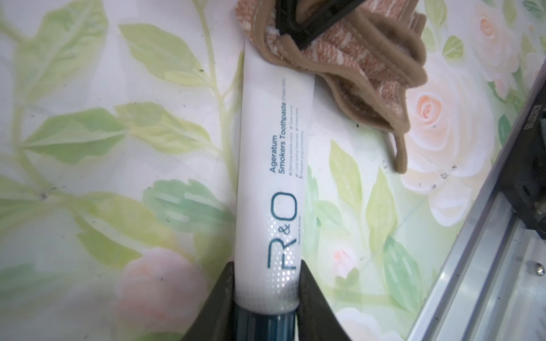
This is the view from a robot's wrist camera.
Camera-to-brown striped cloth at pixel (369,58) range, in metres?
approximately 0.107m
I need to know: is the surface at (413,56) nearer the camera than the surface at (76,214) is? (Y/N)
N
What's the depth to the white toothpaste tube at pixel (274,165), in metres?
approximately 0.094m
